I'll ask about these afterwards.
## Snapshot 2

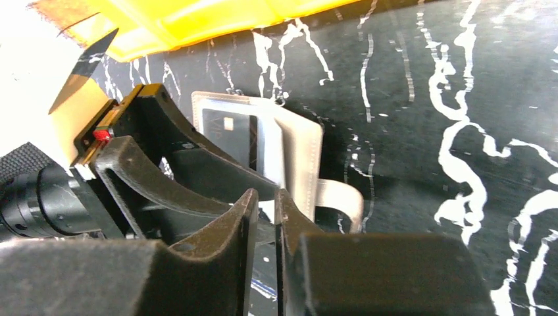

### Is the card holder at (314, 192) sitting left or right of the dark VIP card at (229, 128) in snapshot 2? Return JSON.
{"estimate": "right"}

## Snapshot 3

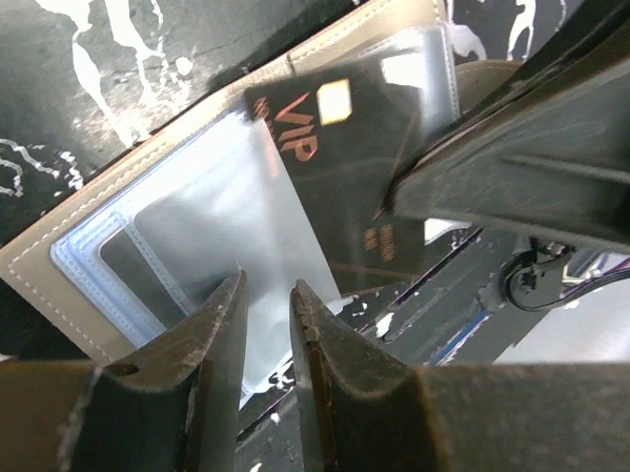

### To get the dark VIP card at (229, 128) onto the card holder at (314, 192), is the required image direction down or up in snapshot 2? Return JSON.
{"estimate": "down"}

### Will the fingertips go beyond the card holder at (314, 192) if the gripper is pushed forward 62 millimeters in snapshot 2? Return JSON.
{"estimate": true}

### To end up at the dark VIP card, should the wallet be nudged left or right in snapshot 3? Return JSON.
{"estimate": "right"}

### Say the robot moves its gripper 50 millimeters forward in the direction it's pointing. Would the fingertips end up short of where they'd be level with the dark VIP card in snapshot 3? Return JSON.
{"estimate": false}

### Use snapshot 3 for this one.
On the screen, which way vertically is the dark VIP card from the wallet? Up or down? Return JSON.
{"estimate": "up"}

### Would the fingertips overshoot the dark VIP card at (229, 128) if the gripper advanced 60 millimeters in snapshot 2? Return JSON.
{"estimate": false}

